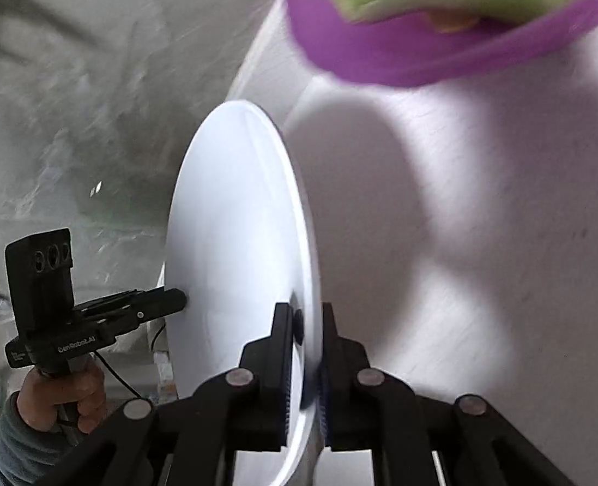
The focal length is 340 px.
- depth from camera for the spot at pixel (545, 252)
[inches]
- 4.4 inches
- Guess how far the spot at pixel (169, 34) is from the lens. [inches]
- 8.5 inches
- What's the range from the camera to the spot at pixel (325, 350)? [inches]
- 3.5 inches
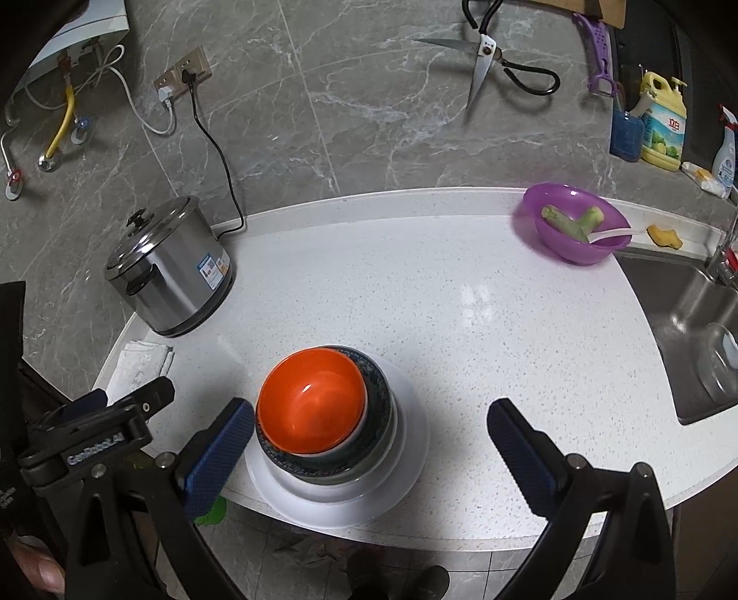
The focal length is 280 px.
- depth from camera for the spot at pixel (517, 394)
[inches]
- 11.4 inches
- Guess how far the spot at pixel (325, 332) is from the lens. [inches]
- 16.1 inches
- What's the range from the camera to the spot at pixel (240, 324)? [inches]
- 18.1 inches
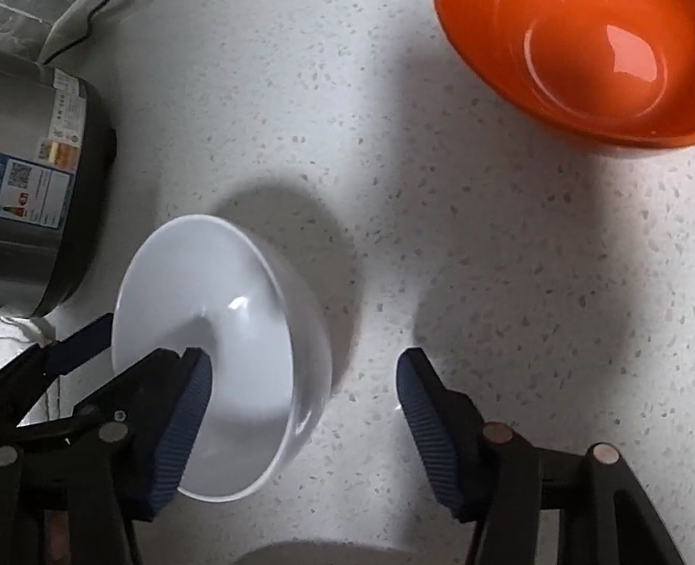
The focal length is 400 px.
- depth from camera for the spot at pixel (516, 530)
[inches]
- 2.1 inches
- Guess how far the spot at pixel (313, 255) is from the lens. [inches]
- 6.6 inches
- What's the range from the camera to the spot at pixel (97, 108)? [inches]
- 9.4 inches
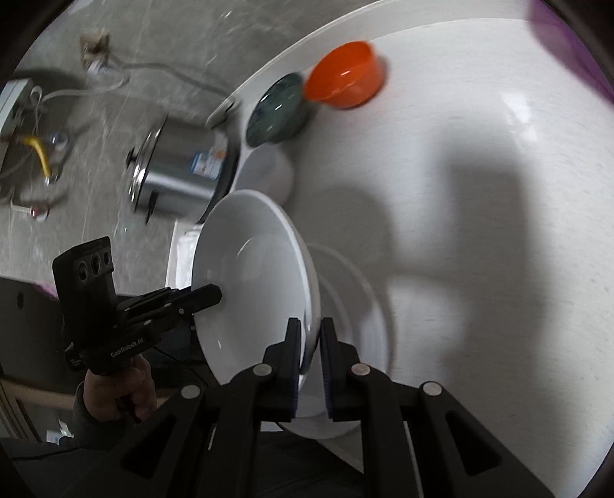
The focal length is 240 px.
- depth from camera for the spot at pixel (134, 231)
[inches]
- 20.3 inches
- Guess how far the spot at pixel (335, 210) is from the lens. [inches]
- 9.6 inches
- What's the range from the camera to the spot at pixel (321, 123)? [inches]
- 11.1 inches
